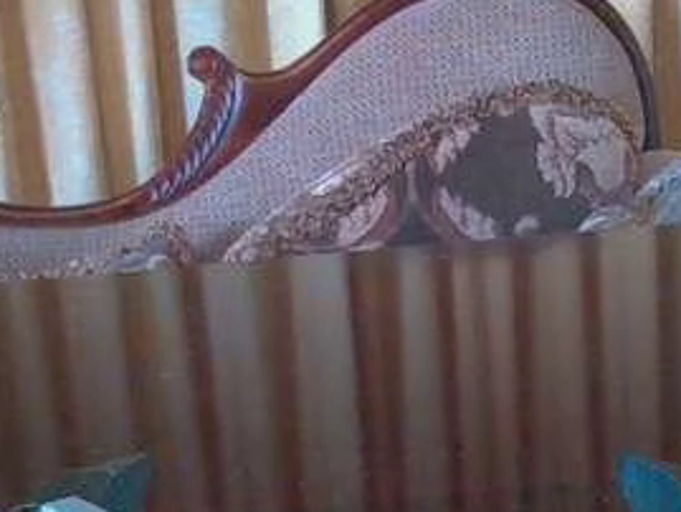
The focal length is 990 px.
What distance is the spot at [234, 16] from the camera at?
1) 2.26 m
2) 1.05 m
1
How much more distant than the spot at [393, 110] is the spot at [107, 19]?
1) 1.05 m
2) 0.53 m
2
How far from the camera would you say the spot at [74, 244] is?
1) 0.32 m
2) 0.98 m
3) 0.56 m
4) 1.73 m
4
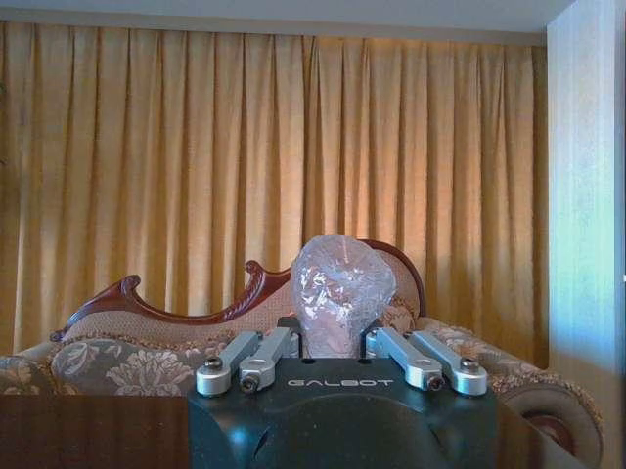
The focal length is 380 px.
What distance is the spot at [100, 274] from the camera at?
1) 2.27 m
2) 1.17 m
1
How much more distant than the spot at [595, 327] is the spot at [342, 129]?
1) 0.50 m
2) 0.74 m
2
How far from the camera would you say the spot at [272, 247] is?
1) 4.13 m
2) 2.32 m
3) 7.33 m
2
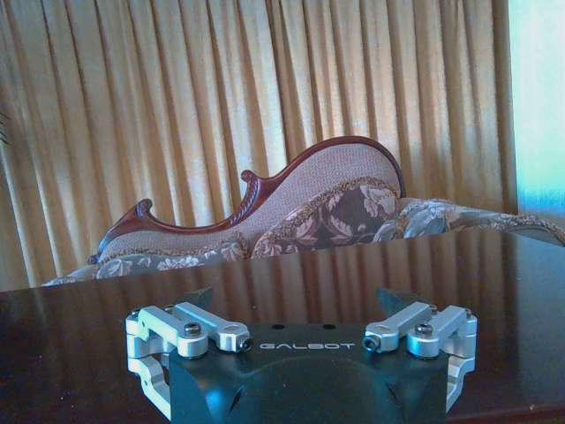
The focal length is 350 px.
What distance is the spot at [66, 197] from the camera at?
1) 6.30 m
2) 2.32 m
3) 1.41 m
4) 3.82 m
2
How far from the camera would you say the spot at [232, 289] is?
1) 0.50 m
2) 1.08 m
3) 2.33 m
4) 5.02 m
1
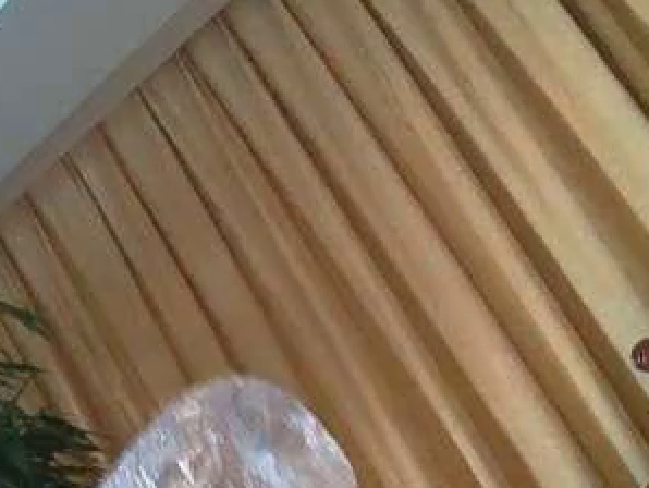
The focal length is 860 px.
What distance is the spot at [388, 160] from the camera at?
1) 4.89 m
2) 2.34 m
2
How far from the camera would you say the spot at [586, 184] is?
1) 16.35 m
2) 8.32 m
3) 4.23 m
4) 2.15 m
4
